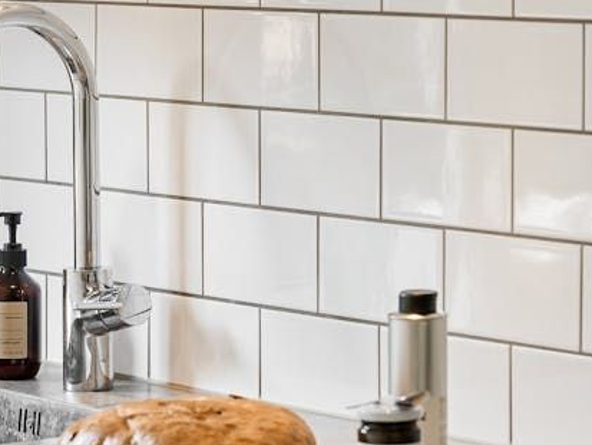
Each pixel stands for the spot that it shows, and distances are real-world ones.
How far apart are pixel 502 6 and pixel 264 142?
0.38 metres

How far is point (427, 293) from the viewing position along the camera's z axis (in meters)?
2.12

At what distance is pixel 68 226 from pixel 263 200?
1.14 feet

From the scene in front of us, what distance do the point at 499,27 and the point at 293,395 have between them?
51 centimetres

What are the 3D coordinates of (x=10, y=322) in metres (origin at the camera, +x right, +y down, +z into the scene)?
(-0.34, 0.12, 2.63)

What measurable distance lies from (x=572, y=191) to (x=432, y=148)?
19cm

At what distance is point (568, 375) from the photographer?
2.22m

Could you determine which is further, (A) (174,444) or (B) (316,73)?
(B) (316,73)

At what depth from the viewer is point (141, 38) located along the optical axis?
2632 mm

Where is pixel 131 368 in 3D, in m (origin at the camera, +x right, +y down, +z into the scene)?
(-0.20, 0.17, 2.68)

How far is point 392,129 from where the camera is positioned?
236 centimetres

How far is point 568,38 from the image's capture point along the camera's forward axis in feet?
7.16

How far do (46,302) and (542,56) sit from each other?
2.82ft

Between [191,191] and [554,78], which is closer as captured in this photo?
[554,78]

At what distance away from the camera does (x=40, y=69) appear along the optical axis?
9.08 ft

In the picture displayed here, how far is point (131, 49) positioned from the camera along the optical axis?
2645 millimetres

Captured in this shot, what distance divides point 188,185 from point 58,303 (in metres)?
0.30

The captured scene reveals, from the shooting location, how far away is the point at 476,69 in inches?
89.4

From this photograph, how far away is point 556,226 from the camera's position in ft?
7.28

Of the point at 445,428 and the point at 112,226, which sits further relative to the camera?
the point at 112,226

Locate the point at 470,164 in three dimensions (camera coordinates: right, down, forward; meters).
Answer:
(0.18, -0.06, 2.29)
